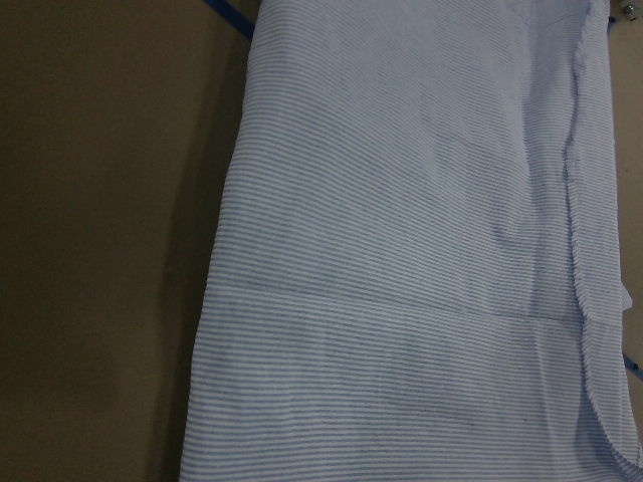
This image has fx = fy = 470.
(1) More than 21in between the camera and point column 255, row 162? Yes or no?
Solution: No
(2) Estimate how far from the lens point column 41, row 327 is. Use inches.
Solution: 6.9in
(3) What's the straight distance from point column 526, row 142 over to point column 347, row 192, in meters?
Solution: 0.174m
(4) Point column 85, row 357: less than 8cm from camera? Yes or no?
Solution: No
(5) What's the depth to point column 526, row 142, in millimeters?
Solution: 331mm
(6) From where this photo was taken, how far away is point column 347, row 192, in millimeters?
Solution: 230mm
